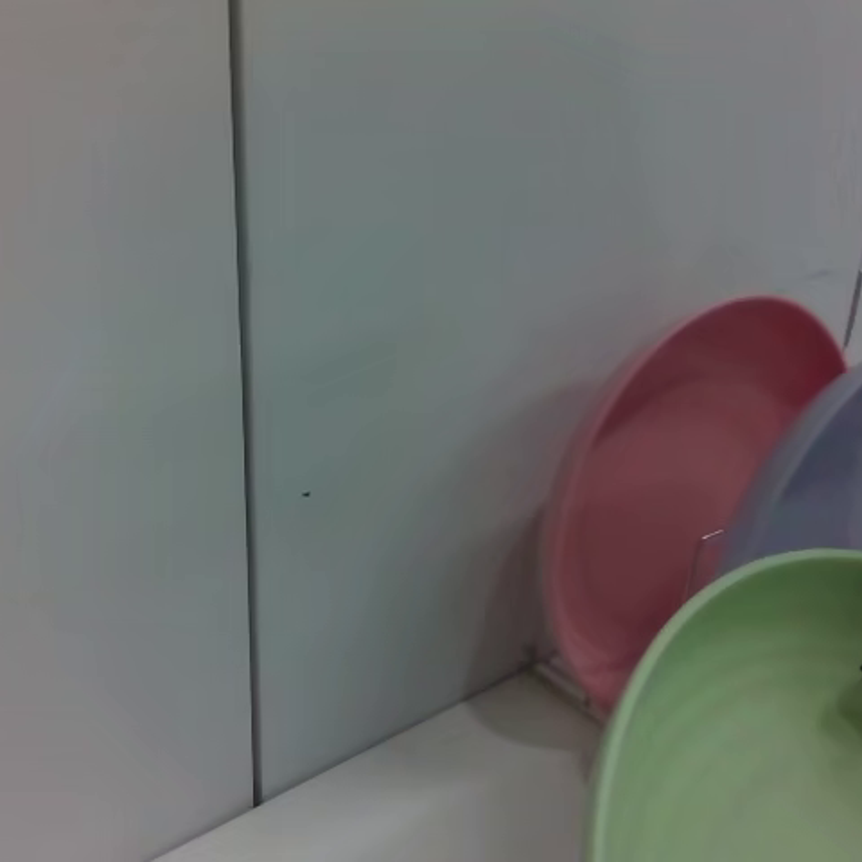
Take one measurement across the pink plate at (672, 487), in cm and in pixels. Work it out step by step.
Real span ≈ 17.1 cm
Edge pixels: (552, 632), (782, 300)
Apparent span = √((782 − 552)² + (632 − 300)²) = 404 px
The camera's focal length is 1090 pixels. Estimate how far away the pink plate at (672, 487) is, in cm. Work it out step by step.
Depth = focal length × real span ÷ apparent span = 1090 × 17.1 ÷ 404 = 46.1 cm
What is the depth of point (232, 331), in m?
0.370
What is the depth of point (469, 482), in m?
0.472
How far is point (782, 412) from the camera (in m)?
0.518
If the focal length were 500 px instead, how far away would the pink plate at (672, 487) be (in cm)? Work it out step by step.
Depth = focal length × real span ÷ apparent span = 500 × 17.1 ÷ 404 = 21.2 cm
